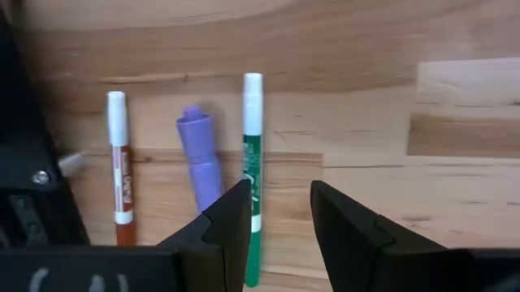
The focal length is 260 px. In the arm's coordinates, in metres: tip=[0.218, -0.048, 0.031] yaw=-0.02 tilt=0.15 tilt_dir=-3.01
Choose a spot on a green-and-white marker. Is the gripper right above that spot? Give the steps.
Green-and-white marker: at (253, 169)
Spot straight below the gripper: (291, 158)
Error right in the image ≈ -0.019 m
Error up in the image ≈ -0.004 m
Image right, in the arm's axes = (cos(yaw), sin(yaw)) = (cos(-0.02), sin(-0.02)) = (1.000, -0.020)
Image up, in the arm's axes = (-sin(yaw), cos(yaw)) = (0.020, 1.000)
Move = error right * image right + error up * image up = -0.019 * (1.000, -0.020) + (-0.004) * (0.020, 1.000) = (-0.019, -0.004) m
Target = tip + move = (0.218, -0.048) + (-0.019, -0.004) = (0.199, -0.052) m
Length of the move = sqrt((-0.019)^2 + (-0.004)^2) = 0.019 m
Lined up (within 0.02 m)? 0.019 < 0.02, so yes
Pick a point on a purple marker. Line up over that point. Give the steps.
Purple marker: at (200, 158)
Spot straight below the gripper: (291, 158)
Error right in the image ≈ -0.046 m
Error up in the image ≈ 0.003 m
Image right, in the arm's axes = (cos(yaw), sin(yaw)) = (cos(-0.02), sin(-0.02)) = (1.000, -0.020)
Image up, in the arm's axes = (-sin(yaw), cos(yaw)) = (0.020, 1.000)
Move = error right * image right + error up * image up = -0.046 * (1.000, -0.020) + 0.003 * (0.020, 1.000) = (-0.046, 0.004) m
Target = tip + move = (0.218, -0.048) + (-0.046, 0.004) = (0.172, -0.044) m
Length of the move = sqrt((-0.046)^2 + 0.004^2) = 0.046 m
Already lined up (within 0.02 m)? 0.046 >= 0.02, so no
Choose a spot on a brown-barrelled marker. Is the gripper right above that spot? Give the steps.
Brown-barrelled marker: at (119, 165)
Spot straight below the gripper: (291, 158)
Error right in the image ≈ -0.105 m
Error up in the image ≈ -0.011 m
Image right, in the arm's axes = (cos(yaw), sin(yaw)) = (cos(-0.02), sin(-0.02)) = (1.000, -0.020)
Image up, in the arm's axes = (-sin(yaw), cos(yaw)) = (0.020, 1.000)
Move = error right * image right + error up * image up = -0.105 * (1.000, -0.020) + (-0.011) * (0.020, 1.000) = (-0.105, -0.009) m
Target = tip + move = (0.218, -0.048) + (-0.105, -0.009) = (0.113, -0.057) m
Length of the move = sqrt((-0.105)^2 + (-0.009)^2) = 0.105 m
Lined up (within 0.02 m)? 0.105 >= 0.02, so no
